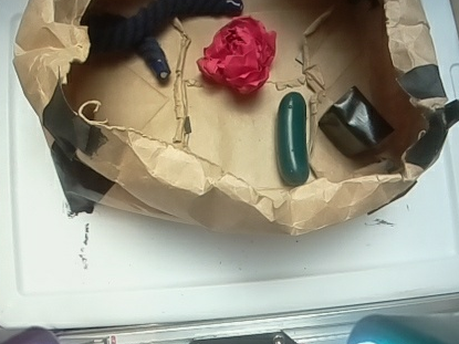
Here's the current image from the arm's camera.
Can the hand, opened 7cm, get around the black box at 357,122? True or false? True.
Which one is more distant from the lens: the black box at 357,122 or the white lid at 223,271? The white lid.
